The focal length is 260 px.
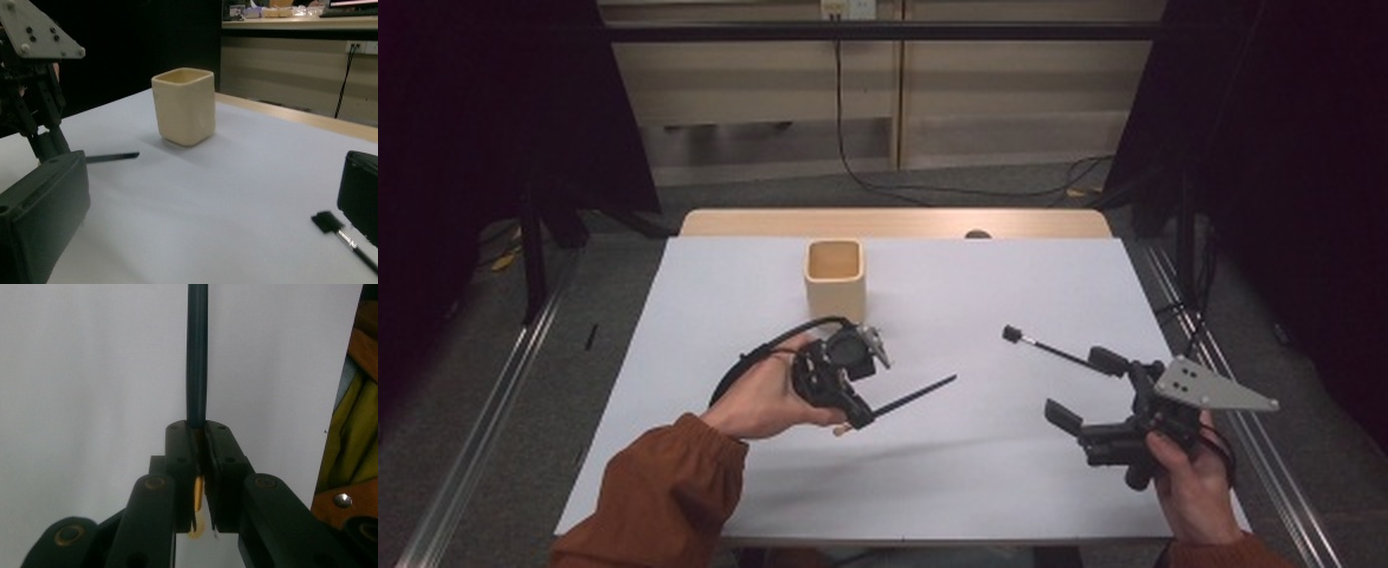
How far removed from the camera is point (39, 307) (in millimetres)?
169

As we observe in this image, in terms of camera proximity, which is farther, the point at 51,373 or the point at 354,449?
the point at 354,449

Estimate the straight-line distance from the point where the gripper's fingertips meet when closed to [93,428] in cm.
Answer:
8.8

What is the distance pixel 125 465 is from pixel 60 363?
0.083 metres

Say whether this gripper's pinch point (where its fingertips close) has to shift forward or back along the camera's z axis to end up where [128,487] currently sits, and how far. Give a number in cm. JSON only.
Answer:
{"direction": "forward", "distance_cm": 5.8}

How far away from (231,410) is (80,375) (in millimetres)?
109

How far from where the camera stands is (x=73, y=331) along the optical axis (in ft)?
0.566

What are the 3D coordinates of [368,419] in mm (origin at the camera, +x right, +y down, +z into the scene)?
(183, -7, 272)

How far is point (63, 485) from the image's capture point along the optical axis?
0.537 ft

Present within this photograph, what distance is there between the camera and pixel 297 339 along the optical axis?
0.206 metres

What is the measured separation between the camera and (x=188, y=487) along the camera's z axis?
0.242 feet

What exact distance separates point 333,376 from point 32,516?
241mm

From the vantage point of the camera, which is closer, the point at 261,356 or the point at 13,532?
the point at 13,532

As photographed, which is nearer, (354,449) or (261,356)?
(261,356)

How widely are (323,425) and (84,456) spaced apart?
17.8cm

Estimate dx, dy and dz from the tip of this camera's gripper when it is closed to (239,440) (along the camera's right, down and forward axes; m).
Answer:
(0.034, 0.003, 0.076)

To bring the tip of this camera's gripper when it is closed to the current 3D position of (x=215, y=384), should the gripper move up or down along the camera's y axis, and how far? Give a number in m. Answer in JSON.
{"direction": "up", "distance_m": 0.038}

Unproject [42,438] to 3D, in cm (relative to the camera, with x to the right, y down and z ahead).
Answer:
(-9.8, 0.8, 16.3)

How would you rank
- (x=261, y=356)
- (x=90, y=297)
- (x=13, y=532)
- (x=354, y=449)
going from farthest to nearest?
1. (x=354, y=449)
2. (x=261, y=356)
3. (x=90, y=297)
4. (x=13, y=532)

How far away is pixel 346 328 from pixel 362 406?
0.323 ft

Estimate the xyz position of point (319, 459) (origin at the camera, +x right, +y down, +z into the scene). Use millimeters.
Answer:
(98, 25, 200)

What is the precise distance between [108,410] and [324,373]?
0.551 ft

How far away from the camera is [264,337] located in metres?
0.200

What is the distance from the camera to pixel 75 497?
165 millimetres

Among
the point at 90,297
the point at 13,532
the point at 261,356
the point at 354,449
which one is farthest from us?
the point at 354,449

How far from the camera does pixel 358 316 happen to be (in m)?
0.367

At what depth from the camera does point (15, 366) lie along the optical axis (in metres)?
0.163
